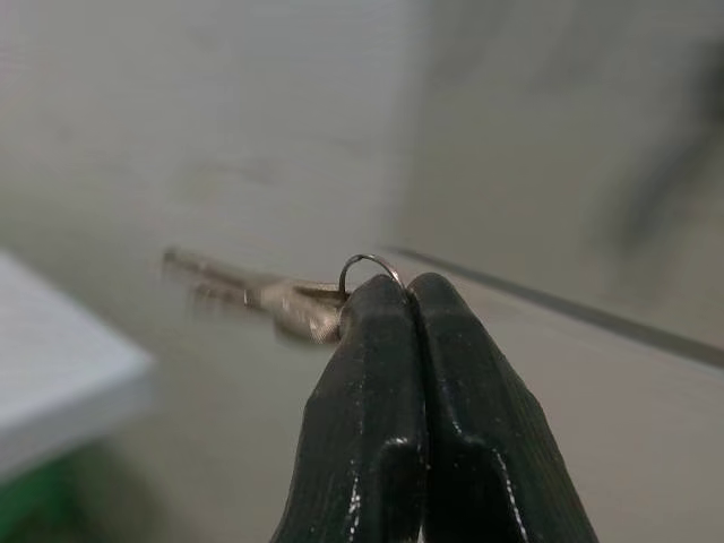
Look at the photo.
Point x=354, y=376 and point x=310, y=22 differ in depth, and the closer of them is point x=354, y=376.
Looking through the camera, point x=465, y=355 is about 67 mm away.
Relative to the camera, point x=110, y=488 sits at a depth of 837 mm.
